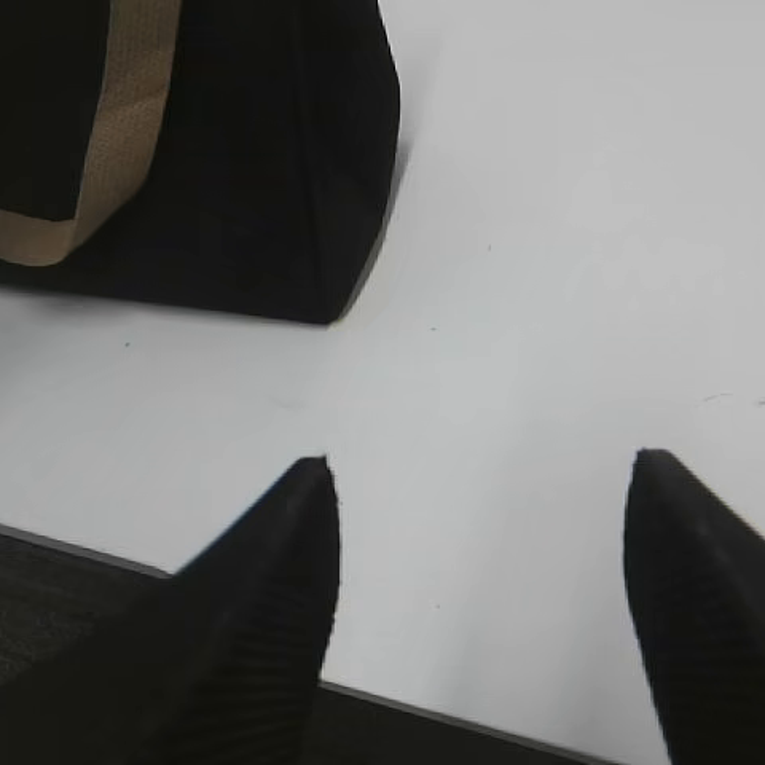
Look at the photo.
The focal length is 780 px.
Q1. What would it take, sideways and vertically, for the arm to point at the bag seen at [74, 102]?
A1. 17.0 cm left, then 3.2 cm up

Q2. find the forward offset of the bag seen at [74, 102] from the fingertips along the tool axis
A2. 25.3 cm

